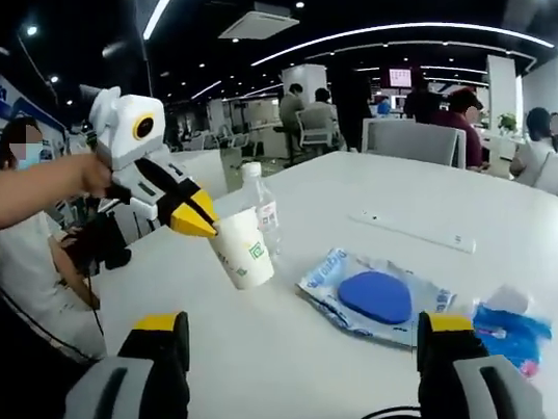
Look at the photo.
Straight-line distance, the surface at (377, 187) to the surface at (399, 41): 5247 millimetres.
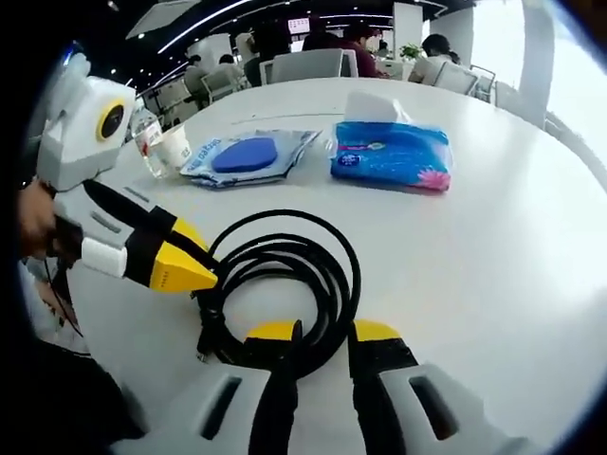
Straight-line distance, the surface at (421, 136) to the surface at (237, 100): 818 millimetres.
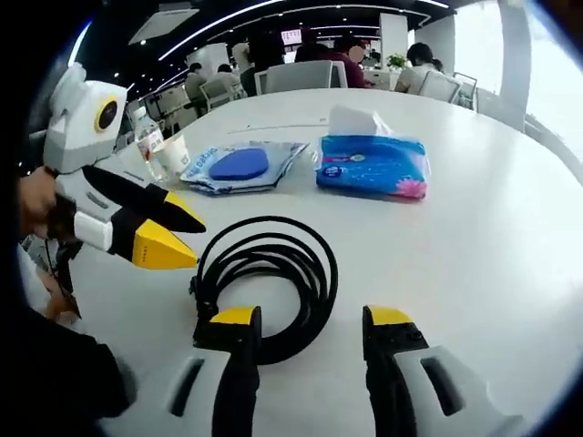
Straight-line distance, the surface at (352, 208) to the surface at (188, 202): 247 millimetres.
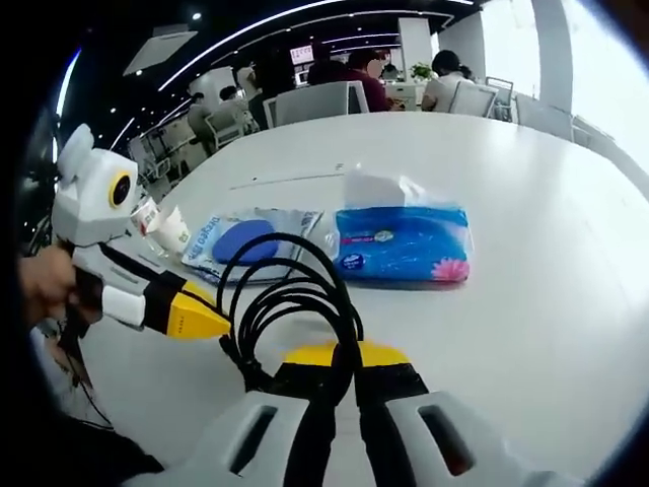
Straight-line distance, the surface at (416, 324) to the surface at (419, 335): 11 millimetres.
